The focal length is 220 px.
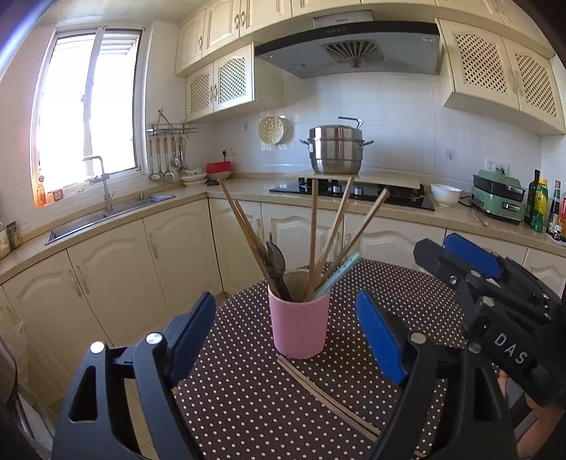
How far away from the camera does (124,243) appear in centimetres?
82.0

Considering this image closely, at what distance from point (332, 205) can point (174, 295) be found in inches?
38.92

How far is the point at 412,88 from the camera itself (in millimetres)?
887

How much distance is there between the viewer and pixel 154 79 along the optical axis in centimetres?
113.4

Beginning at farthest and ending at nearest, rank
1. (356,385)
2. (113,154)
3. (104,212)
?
(113,154) → (104,212) → (356,385)

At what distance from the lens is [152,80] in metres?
1.126

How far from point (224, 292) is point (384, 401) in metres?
1.415

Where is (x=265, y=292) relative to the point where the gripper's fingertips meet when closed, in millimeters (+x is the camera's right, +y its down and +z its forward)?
(-39, 81, 309)

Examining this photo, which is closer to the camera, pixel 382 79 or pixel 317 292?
pixel 317 292

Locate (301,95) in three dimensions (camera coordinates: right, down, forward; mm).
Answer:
(115, -978, 1272)

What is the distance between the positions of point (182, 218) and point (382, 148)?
1223 mm

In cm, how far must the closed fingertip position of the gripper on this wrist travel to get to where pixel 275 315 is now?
15.6

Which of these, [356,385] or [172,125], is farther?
[172,125]

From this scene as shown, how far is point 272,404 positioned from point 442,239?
748mm

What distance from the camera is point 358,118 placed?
1.143 m

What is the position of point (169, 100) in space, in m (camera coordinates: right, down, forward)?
(-0.924, -1.098, 1.319)

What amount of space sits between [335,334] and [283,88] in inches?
62.41

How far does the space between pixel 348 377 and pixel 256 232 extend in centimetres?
92.3

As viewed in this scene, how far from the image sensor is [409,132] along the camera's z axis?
100.9 centimetres

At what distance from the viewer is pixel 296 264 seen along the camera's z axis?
1.037m

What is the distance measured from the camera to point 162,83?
120.1 cm

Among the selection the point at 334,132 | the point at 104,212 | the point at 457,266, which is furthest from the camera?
the point at 104,212

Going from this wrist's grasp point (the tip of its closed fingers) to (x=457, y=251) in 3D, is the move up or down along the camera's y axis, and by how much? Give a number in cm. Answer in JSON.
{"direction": "up", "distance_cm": 2.3}

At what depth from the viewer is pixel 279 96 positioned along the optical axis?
1.309m

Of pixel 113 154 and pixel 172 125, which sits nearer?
pixel 113 154

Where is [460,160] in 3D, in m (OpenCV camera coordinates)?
(1.005, -0.438, 0.890)

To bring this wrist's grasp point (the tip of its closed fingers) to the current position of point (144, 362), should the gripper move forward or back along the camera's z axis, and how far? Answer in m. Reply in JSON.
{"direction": "back", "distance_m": 0.075}
